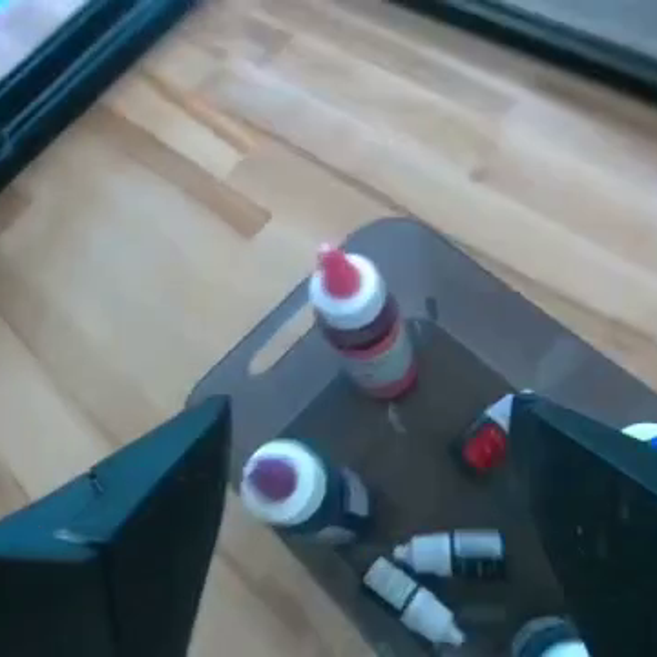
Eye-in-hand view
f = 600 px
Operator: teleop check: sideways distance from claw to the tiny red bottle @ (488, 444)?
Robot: 6.6 centimeters right
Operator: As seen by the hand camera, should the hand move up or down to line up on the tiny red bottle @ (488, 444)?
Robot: down
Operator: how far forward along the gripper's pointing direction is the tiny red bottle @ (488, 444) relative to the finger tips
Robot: 15.4 centimeters
